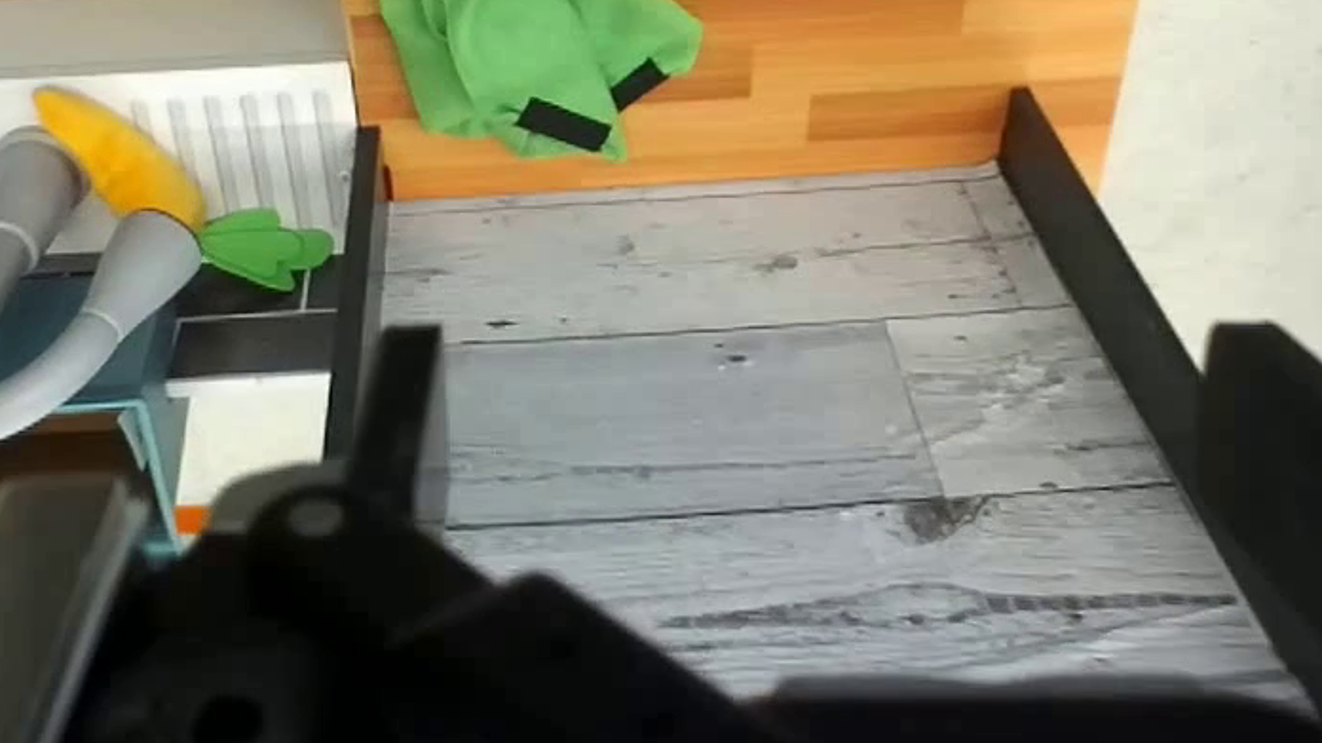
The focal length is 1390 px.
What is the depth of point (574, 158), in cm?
70.5
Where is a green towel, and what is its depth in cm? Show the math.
Location: (542, 38)
Edge pixels: (386, 19), (699, 32)
Apparent size = sqrt((699 - 386)^2 + (32 - 19)^2) = 313 px
Physical size: about 14.5 cm
Distance from the camera = focal length * physical size / apparent size = 1390 * 14.5 / 313 = 64.4 cm
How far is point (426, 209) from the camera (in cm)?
71.3
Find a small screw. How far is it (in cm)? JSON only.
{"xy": [314, 517], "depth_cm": 11.2}
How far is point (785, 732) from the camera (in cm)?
8.4
